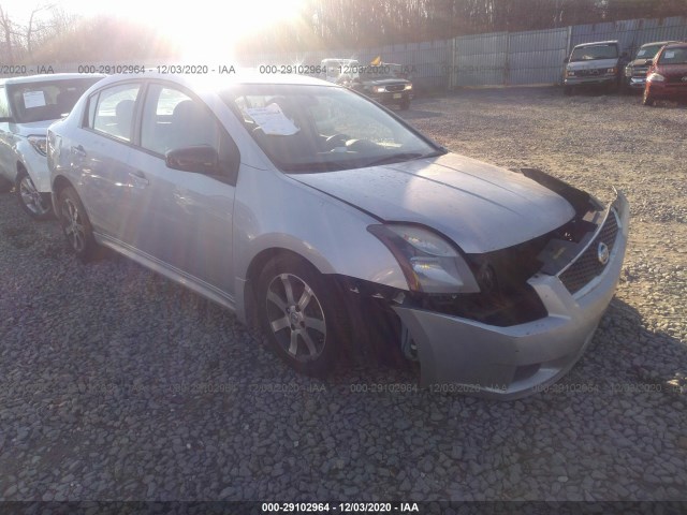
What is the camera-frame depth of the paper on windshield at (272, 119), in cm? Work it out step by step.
Edge pixels: (246, 109), (298, 130)
Real size across the line of sight ≈ 36.1 cm
Size in pixels = √((298 − 246)² + (130 − 109)²) = 56 px
Focal length ≈ 520 px
Depth = focal length × real size ÷ size in pixels = 520 × 36.1 ÷ 56 = 335.2 cm
